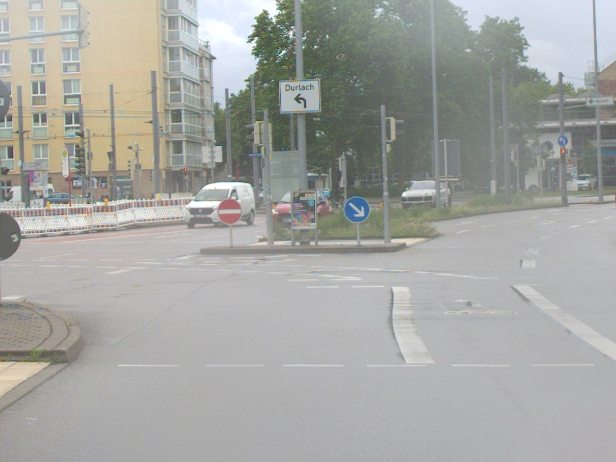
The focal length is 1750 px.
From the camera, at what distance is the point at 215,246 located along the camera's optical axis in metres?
40.0

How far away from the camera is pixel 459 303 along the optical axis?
74.7 ft

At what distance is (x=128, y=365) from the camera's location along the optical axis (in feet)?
50.2

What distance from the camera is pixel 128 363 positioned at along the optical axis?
1524 cm

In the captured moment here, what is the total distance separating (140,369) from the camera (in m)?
14.8

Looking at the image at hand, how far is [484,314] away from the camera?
68.7 ft

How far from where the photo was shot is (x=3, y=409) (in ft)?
39.2

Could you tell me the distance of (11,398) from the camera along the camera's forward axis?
501 inches

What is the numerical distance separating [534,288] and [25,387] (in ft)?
44.5

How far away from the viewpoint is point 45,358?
15.0 m

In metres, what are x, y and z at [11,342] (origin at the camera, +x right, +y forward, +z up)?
(-2.71, 15.93, -1.01)

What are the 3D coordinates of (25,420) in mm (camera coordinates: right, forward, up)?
(-1877, 11583, -1256)

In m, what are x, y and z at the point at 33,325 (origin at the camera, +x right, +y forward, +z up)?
(-2.83, 17.97, -0.97)

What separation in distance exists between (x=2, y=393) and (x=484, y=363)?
175 inches
